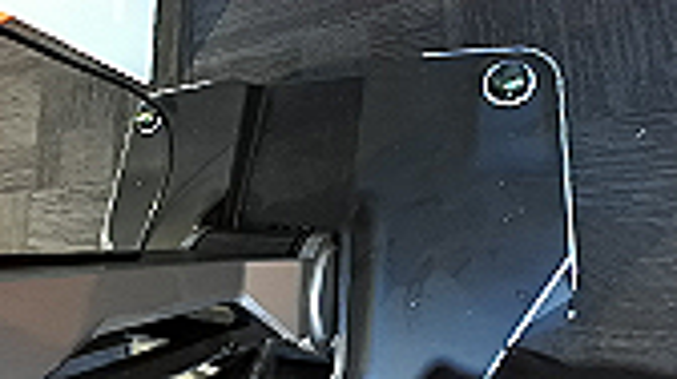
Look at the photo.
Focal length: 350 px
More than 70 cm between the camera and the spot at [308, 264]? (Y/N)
N
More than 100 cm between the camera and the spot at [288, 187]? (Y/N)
N
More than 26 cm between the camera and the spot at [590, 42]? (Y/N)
Y
